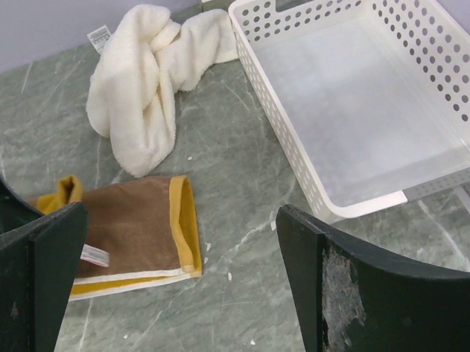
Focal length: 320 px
Input: how much distance between gripper fingers and the white basket seen at [377, 82]
In centimetres, please. Return JSON.
Output: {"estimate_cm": 38.0}
Input: From the tips of the fingers, how far is it to the towel seen at [142, 228]? In centimetres, please. Return JSON.
Output: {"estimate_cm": 23.8}
